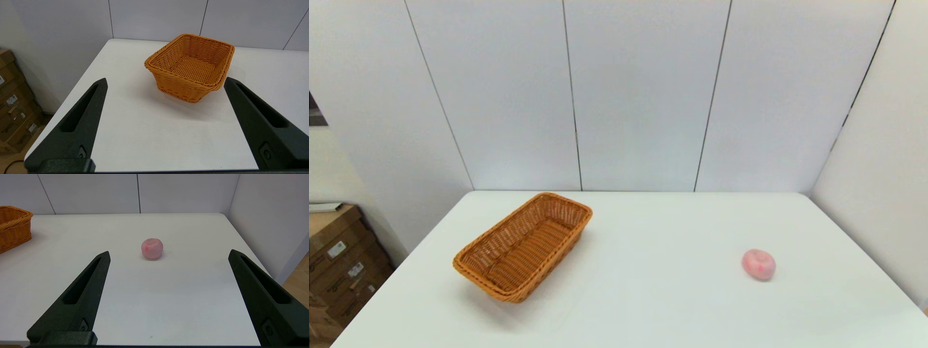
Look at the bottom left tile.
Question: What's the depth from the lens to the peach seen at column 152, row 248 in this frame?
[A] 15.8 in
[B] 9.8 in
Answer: [A]

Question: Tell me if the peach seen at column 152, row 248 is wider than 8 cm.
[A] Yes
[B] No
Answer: [B]

